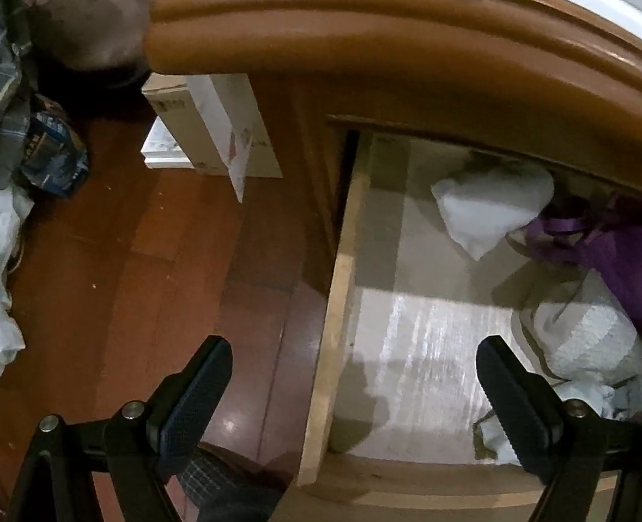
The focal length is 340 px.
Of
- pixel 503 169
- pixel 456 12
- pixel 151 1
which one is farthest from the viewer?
pixel 151 1

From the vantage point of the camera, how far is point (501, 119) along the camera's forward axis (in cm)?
11.0

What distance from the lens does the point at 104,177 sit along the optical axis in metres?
0.659

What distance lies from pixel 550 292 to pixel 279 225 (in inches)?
17.43

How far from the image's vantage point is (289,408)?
47.6 centimetres

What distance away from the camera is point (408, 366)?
23.8 centimetres

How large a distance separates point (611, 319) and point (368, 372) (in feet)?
0.650

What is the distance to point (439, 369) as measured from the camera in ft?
0.770

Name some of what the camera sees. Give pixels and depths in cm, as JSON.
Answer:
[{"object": "open drawer", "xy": [334, 313], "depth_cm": 18.8}]

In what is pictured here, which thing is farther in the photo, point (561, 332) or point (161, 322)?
point (161, 322)

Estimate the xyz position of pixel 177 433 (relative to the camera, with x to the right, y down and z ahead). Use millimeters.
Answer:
(-38, 45, 74)

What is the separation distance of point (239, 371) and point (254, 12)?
50.7 cm

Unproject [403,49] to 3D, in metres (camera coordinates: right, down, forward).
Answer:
(0.018, -0.049, 0.065)

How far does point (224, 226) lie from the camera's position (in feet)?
1.907

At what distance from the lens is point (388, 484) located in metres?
0.168

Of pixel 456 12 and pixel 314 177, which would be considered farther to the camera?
pixel 314 177

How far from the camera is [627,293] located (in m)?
0.178

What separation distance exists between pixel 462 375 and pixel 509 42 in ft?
0.763
